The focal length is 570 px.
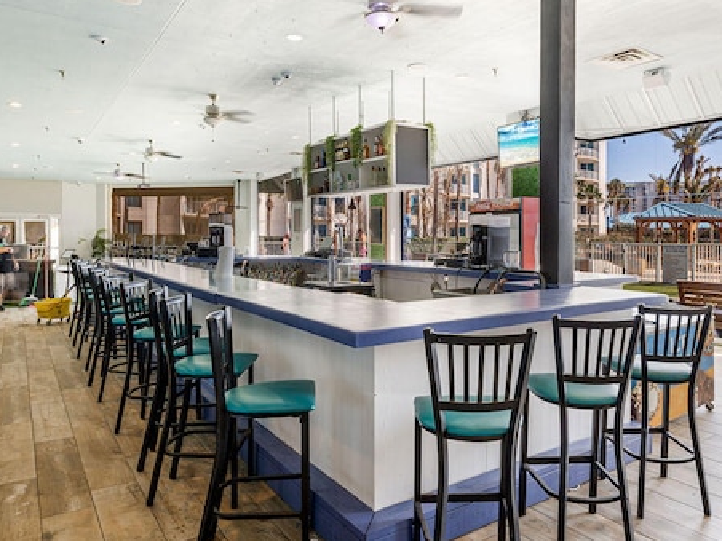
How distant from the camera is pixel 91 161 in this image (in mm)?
13274

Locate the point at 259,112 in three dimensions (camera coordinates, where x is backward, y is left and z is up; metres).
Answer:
(-8.49, 1.47, 2.31)

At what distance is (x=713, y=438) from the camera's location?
3.64 m

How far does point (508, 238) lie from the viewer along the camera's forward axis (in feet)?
17.0

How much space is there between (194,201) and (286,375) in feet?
58.7

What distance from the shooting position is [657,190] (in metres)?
10.4

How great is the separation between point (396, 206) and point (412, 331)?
9.76 m

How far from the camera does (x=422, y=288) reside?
21.4ft

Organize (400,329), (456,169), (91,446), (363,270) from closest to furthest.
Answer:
(400,329)
(91,446)
(363,270)
(456,169)

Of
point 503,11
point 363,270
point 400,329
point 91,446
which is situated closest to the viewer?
point 400,329

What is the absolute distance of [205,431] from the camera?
3118mm

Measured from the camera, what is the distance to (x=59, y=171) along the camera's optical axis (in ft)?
49.2

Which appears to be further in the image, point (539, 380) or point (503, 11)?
point (503, 11)

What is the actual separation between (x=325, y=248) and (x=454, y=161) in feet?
10.8

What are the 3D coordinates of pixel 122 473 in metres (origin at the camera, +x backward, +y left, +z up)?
(-3.26, 1.33, -1.14)

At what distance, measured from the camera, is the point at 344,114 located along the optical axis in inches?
333

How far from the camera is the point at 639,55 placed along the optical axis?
5.67 meters

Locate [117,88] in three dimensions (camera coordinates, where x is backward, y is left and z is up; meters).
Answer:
(-7.21, 2.96, 2.22)

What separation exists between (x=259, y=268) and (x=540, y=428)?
6.99 metres

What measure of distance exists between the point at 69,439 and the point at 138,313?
102cm

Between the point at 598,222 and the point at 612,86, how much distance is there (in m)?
3.79

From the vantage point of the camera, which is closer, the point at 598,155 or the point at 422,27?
the point at 422,27

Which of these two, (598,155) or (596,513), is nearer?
(596,513)
